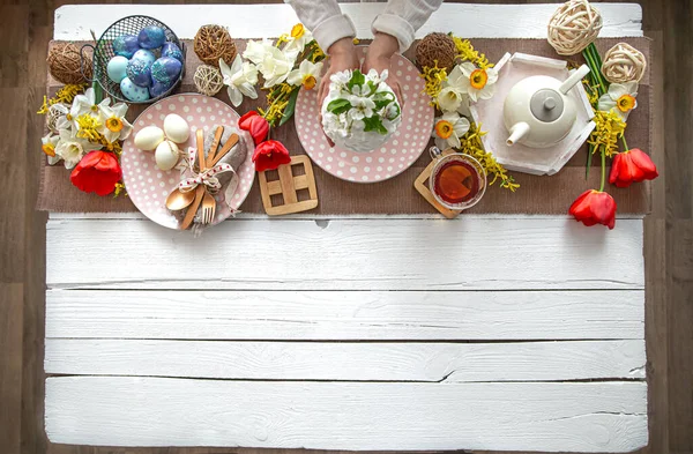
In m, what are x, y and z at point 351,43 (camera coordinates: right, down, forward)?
(0.01, -0.35, 0.92)

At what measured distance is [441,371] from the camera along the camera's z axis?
1028mm

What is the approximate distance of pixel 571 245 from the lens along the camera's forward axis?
3.39ft

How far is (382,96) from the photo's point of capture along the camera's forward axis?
2.63 feet

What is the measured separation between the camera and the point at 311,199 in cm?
103

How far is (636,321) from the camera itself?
1.03 m

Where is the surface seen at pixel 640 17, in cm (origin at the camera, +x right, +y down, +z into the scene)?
(66, -47, 107)

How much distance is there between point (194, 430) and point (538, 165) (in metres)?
0.93

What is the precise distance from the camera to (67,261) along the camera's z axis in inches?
41.7

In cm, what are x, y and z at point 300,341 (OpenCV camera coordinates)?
(-10, 25, 104)

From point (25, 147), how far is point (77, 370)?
2.46 feet

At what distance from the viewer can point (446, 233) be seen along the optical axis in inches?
40.7

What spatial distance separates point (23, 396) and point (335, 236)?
3.63 ft

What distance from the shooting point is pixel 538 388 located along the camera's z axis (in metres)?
1.03

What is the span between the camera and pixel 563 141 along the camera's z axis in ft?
3.30

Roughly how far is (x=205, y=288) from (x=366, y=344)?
37 cm

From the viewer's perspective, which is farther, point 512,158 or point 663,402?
point 663,402

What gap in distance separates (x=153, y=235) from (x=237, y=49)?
17.6 inches

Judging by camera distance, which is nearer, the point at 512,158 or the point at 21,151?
the point at 512,158

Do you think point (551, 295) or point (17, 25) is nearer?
point (551, 295)

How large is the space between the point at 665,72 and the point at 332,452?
1.42 meters
